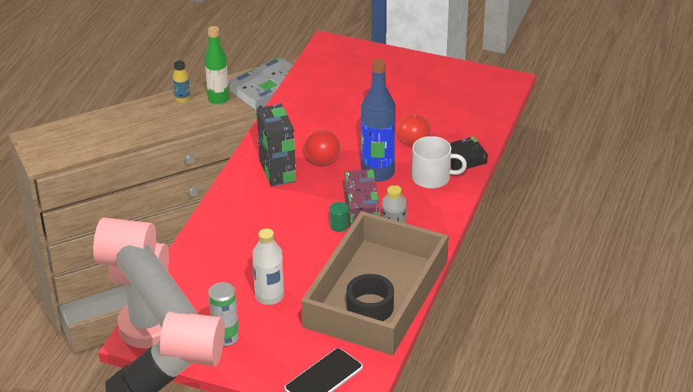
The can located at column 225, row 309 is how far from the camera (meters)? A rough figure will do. 3.0
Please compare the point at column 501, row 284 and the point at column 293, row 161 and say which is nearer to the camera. point at column 293, row 161
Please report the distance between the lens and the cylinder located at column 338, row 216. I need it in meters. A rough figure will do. 3.3
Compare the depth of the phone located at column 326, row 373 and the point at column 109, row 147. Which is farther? point at column 109, row 147
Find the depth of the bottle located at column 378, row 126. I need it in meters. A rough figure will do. 3.3
